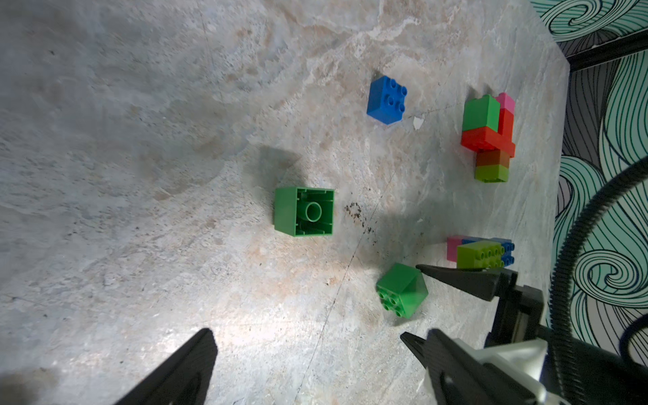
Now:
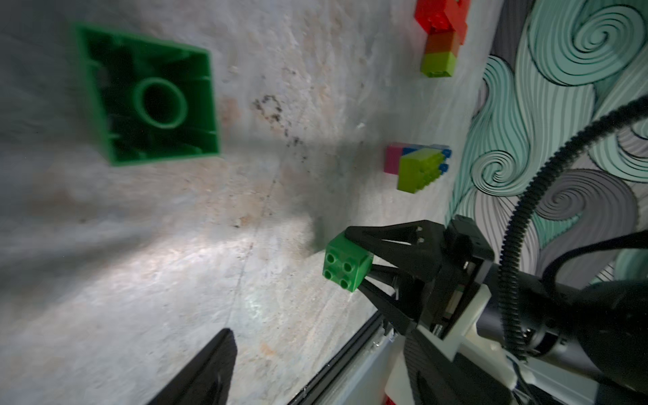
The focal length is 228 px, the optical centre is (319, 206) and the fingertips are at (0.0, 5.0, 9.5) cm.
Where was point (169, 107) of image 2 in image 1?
[315, 213]
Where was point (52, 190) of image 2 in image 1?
[254, 248]
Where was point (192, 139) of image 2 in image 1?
[319, 226]
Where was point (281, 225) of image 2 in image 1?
[355, 290]
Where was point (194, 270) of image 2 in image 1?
[299, 307]
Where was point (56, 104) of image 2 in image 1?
[266, 210]
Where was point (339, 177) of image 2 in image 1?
[402, 259]
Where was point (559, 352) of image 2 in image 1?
out of view
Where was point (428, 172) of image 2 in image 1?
[486, 261]
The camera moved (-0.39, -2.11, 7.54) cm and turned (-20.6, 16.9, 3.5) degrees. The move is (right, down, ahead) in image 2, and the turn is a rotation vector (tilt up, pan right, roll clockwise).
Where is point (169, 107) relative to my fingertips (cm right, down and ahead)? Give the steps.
Same point in image 1: (315, 213)
Lens distortion: small
Without the rotation = (315, 213) rotated by (20.6, -16.9, -3.5) degrees = (240, 128)
Shift in x = 240 - 169 = 71 px
Pixels from centre = 240 - 319 = -79 px
Depth = (focal length × move right - pixels from centre × move ahead) / shift = (228 × (-0.39) - (-79) × 7.54) / 71 = (-88.92 - (-595.66)) / 71 = 506.74 / 71 = 7.1 cm
Right of the camera ≈ -4.7 cm
Down from the camera ≈ -2.9 cm
From the fingertips = (right, down, depth) - fingertips = (-4.7, -2.9, 7.1) - (0.0, 5.0, 9.5) = (-4.7, -7.9, -2.4) cm
Would closing now pinch that exact spot? no
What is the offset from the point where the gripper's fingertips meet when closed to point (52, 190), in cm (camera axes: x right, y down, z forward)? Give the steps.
Same point in image 1: (254, 248)
Lens distortion: small
Without the rotation = (254, 248) rotated by (20.6, -16.9, -3.5) degrees = (173, 171)
Shift in x = 173 - 52 = 121 px
Pixels from centre = 173 - 319 = -146 px
Depth = (focal length × move right - pixels from centre × move ahead) / shift = (228 × (-0.39) - (-146) × 7.54) / 121 = (-88.92 - (-1100.84)) / 121 = 1011.92 / 121 = 8.4 cm
Right of the camera = (x - centre x) × depth / focal length = (52 - 319) × 8.4 / 228 = -9.8 cm
Down from the camera = (y - centre y) × depth / focal length = (190 - 206) × 8.4 / 228 = -0.6 cm
From the fingertips = (right, down, depth) - fingertips = (-9.8, -0.6, 8.4) - (0.0, 5.0, 9.5) = (-9.8, -5.6, -1.1) cm
Would closing now pinch that exact spot? no
